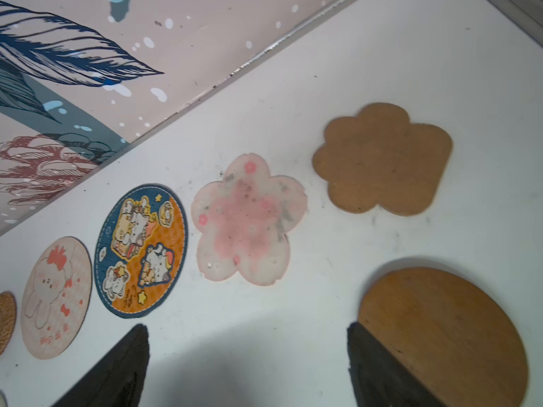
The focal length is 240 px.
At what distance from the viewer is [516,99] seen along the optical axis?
0.242m

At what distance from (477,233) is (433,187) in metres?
0.049

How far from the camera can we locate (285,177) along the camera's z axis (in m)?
0.292

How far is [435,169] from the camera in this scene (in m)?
0.242

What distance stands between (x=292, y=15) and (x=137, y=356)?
42.1cm

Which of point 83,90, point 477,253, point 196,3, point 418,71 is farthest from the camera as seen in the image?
point 83,90

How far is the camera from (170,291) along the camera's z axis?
0.990 feet

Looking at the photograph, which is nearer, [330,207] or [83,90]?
[330,207]

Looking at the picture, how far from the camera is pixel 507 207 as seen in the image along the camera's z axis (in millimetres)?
224

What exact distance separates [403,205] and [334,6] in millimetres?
288

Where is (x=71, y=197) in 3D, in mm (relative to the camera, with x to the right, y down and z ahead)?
(-386, -11, 420)

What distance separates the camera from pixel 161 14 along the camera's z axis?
0.968ft

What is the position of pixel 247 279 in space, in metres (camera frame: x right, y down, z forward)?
(-0.029, 0.082, 0.274)

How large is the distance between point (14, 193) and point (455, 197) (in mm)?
722

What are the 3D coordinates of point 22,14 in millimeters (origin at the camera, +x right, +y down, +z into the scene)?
(-289, -205, 243)

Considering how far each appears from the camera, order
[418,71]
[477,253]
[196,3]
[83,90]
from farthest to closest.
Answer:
1. [83,90]
2. [196,3]
3. [418,71]
4. [477,253]

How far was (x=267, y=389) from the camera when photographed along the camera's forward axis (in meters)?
0.242

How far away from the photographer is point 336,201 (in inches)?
10.36

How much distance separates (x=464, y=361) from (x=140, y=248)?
368mm

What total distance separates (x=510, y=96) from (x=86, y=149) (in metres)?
0.593

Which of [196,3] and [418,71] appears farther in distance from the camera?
[196,3]

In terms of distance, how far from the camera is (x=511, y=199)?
225 millimetres

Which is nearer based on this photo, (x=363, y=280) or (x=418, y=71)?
(x=363, y=280)
